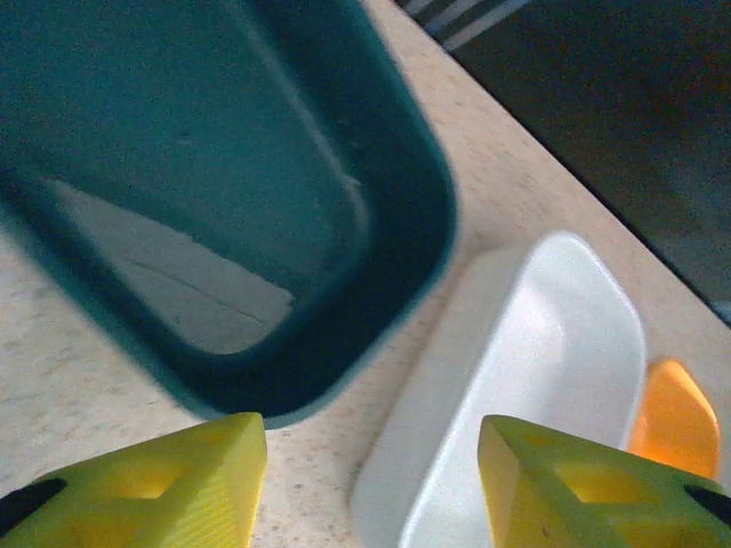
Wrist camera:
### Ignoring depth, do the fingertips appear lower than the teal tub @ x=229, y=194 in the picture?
Yes.

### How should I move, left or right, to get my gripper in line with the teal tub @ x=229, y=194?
I'd say left.

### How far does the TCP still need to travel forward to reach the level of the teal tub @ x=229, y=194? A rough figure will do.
15 cm.

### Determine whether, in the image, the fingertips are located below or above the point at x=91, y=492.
In the image, the fingertips are above the point at x=91, y=492.

